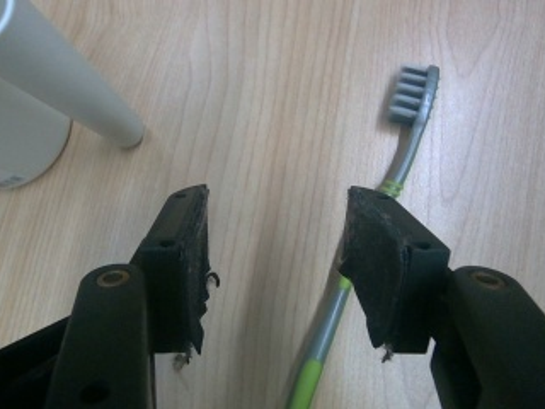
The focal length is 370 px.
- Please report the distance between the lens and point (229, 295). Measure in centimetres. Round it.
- about 17 centimetres
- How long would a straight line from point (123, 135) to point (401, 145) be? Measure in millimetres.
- about 125 millimetres
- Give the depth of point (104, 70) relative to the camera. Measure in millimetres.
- about 182 millimetres
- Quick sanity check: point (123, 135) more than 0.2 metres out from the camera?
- no
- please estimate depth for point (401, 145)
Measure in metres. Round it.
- about 0.17 metres
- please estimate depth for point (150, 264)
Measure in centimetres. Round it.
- about 7 centimetres
